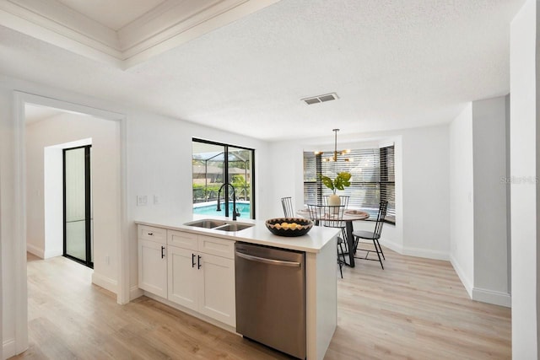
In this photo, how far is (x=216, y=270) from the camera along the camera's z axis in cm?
224

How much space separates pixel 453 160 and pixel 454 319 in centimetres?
238

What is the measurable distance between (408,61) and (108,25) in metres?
2.26

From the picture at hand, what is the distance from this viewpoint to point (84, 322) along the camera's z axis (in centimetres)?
237

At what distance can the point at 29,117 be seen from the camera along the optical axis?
157 inches

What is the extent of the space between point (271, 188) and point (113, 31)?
4.40m

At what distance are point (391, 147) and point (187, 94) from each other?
160 inches

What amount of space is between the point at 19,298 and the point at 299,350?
2363 mm

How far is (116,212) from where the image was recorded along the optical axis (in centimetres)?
279

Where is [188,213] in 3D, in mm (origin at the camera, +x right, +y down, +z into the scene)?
(-1214, 503, 3564)

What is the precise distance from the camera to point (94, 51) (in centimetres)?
174

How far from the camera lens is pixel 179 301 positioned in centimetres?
250

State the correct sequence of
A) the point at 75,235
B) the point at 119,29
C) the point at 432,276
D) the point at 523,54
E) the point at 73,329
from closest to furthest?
the point at 523,54, the point at 119,29, the point at 73,329, the point at 432,276, the point at 75,235

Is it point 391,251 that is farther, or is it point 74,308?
point 391,251

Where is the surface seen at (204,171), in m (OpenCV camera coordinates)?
(-1.12, -0.14, 4.09)

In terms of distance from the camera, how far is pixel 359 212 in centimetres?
419

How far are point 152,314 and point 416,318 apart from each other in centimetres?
270

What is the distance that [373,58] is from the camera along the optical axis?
1777 millimetres

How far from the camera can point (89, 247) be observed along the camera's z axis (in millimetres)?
3898

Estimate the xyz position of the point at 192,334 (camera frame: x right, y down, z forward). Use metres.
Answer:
(-0.71, 1.41, 2.19)

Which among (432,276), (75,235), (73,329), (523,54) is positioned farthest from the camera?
(75,235)

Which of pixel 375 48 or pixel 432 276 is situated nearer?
pixel 375 48

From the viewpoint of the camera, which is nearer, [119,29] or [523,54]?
[523,54]
